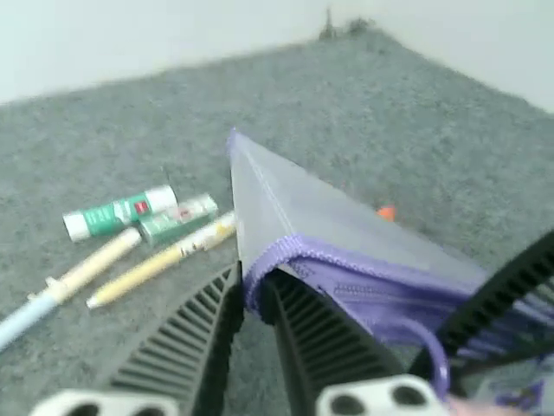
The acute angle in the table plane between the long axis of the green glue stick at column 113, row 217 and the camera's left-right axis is 33 degrees.
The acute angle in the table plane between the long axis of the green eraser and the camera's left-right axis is 37 degrees.
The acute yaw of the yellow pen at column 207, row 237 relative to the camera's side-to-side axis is 45 degrees.
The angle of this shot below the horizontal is 42 degrees.
